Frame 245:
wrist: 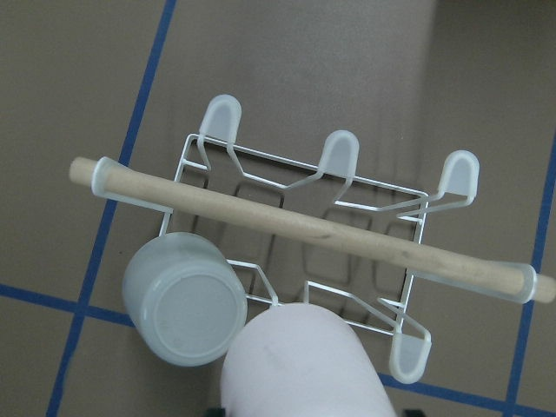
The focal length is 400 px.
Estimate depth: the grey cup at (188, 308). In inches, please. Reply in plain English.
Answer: Approximately 8.3 in.
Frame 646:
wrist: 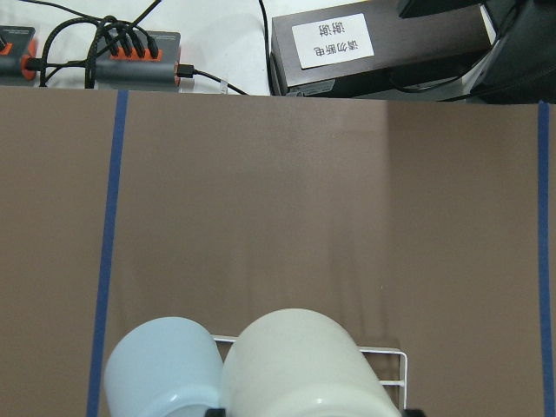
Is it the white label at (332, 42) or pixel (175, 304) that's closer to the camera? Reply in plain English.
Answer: Pixel (175, 304) is nearer the lens.
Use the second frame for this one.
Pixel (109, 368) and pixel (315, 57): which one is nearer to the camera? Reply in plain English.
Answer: That would be pixel (109, 368).
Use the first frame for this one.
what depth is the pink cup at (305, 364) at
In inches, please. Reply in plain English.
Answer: Looks like 5.6 in.
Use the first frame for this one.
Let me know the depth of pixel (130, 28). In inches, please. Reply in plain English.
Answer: About 15.1 in.
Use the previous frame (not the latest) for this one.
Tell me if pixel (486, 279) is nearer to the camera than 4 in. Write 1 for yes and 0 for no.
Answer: 0
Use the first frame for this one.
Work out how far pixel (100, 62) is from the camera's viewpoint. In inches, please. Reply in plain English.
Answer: About 14.9 in from the camera.
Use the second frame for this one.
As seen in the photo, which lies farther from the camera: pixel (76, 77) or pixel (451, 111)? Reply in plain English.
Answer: It would be pixel (76, 77).
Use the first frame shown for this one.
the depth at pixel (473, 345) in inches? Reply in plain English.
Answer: Somewhere near 14.6 in.
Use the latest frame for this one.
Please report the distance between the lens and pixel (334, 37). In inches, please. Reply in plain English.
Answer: 16.9 in.
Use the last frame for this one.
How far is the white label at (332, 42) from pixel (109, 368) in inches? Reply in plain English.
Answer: About 14.5 in apart.
